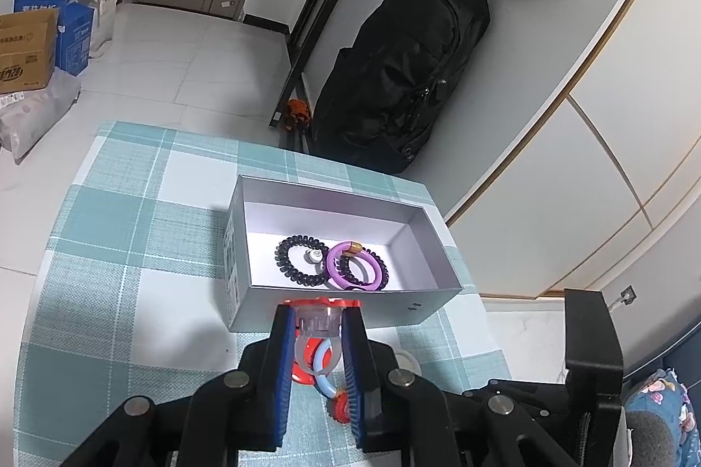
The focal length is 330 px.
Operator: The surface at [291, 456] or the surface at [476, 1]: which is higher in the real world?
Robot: surface at [476, 1]
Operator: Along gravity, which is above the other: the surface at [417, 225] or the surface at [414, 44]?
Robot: surface at [414, 44]
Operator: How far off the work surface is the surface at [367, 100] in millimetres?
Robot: 36
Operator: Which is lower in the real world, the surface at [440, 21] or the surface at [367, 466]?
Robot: surface at [367, 466]
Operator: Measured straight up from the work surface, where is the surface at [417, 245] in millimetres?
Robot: 36
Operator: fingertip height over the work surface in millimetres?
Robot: 101
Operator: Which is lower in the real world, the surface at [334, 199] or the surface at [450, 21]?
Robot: surface at [334, 199]
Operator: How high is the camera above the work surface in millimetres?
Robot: 212
